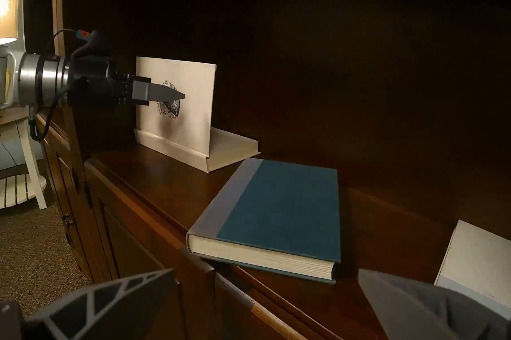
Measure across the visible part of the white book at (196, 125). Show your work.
Physical size ≈ 18.3 cm
Edge pixels: (196, 168), (197, 62)
Size in the image = sqrt((197 - 196)^2 + (168 - 62)^2) = 106 px
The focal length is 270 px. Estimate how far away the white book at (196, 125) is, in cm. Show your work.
Distance = focal length * physical size / size in the image = 270 * 18.3 / 106 = 46.6 cm
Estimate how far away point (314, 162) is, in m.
0.526
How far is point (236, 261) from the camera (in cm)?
28.8
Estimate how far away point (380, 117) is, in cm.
41.5
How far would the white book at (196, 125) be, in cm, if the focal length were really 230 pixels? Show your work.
Distance = focal length * physical size / size in the image = 230 * 18.3 / 106 = 39.7 cm
